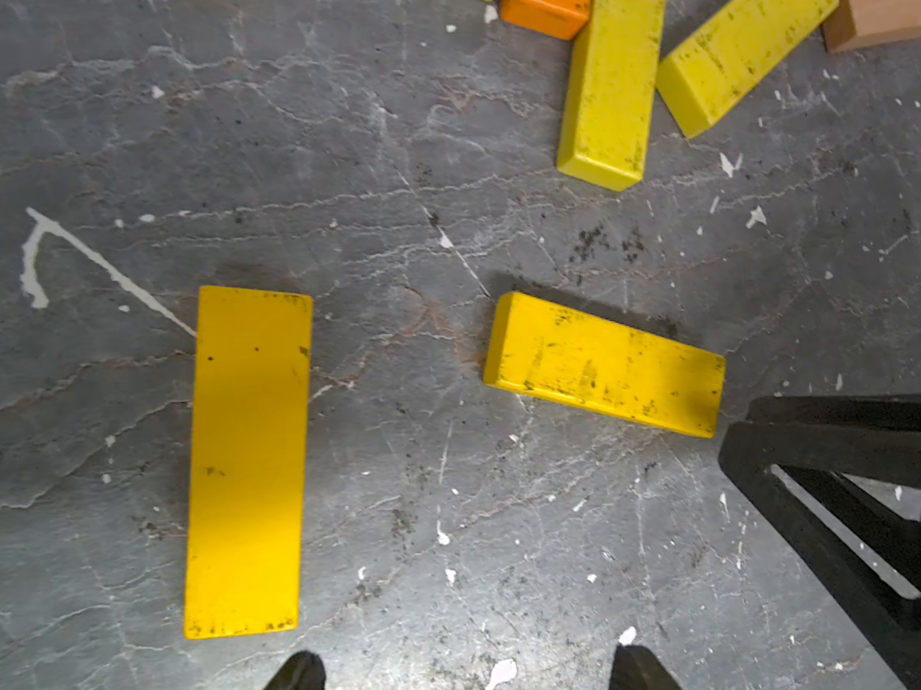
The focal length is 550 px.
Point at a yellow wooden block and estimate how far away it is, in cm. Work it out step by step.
Location: (605, 131)
Endpoints: (575, 42), (659, 54)
Apparent span = sqrt((659 - 575)**2 + (54 - 42)**2) = 85 px
Actual span ~ 3.2 cm
Distance = focal length * actual span / apparent span = 550 * 3.2 / 85 = 20.7 cm
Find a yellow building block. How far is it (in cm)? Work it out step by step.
Location: (764, 22)
Endpoints: (721, 9), (773, 68)
Apparent span = sqrt((773 - 721)**2 + (68 - 9)**2) = 79 px
Actual span ~ 3.0 cm
Distance = focal length * actual span / apparent span = 550 * 3.0 / 79 = 20.9 cm
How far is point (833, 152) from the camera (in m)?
0.247
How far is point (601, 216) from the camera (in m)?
0.208
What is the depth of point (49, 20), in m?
0.151
